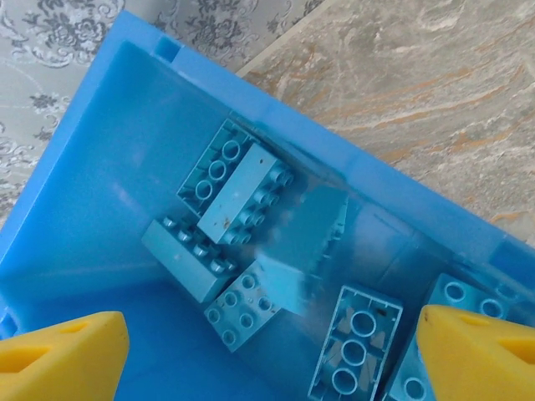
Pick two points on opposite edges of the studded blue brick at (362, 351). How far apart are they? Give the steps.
Physical size ≈ 3.1 cm
Edge pixels: (325, 339), (385, 359)
Size in pixels = √((385 − 325)² + (359 − 339)²) = 63 px
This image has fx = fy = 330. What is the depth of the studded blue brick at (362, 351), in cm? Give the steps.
Distance = focal length × physical size ÷ size in pixels = 330 × 3.1 ÷ 63 = 16.2 cm
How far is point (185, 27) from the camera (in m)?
0.213
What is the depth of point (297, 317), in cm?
20.6
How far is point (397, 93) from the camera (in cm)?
20.2
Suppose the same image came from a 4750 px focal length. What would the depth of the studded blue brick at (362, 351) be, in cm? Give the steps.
Distance = focal length × physical size ÷ size in pixels = 4750 × 3.1 ÷ 63 = 233.7 cm
